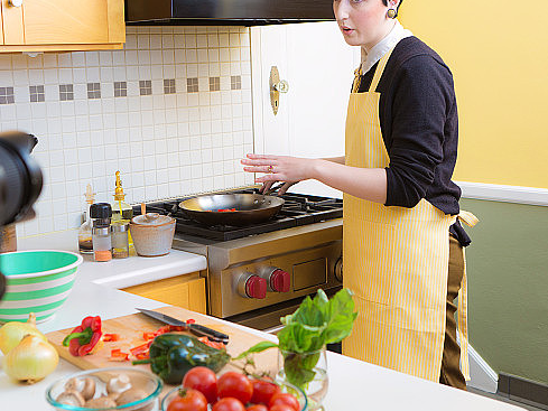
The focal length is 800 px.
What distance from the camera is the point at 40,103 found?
2.70 meters

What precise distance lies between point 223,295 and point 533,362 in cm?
168

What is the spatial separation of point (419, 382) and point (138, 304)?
0.79m

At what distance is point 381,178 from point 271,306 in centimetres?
72

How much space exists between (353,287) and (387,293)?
0.45 ft

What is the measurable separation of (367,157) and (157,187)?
105 cm

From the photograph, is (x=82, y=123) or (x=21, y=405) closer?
(x=21, y=405)

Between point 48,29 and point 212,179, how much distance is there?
1100mm

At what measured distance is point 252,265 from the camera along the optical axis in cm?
255

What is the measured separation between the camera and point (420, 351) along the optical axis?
229 centimetres

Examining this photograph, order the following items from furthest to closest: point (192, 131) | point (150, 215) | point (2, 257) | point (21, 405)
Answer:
point (192, 131) > point (150, 215) > point (2, 257) > point (21, 405)

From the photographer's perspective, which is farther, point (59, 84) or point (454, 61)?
point (454, 61)

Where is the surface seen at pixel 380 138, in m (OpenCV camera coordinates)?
(0.30, -0.19, 2.27)

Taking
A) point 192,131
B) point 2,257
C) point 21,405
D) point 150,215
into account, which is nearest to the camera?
point 21,405

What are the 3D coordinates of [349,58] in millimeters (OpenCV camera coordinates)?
(336, -661, 3639)

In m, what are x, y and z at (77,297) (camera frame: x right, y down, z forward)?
(-0.51, 0.24, 2.06)

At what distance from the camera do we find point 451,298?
2.38 metres

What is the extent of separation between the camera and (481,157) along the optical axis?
365cm

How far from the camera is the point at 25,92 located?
2655 mm

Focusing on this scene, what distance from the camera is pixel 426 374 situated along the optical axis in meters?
2.29

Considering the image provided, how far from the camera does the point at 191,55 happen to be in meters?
3.12

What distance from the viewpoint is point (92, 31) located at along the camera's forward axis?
244cm

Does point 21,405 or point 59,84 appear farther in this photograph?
point 59,84
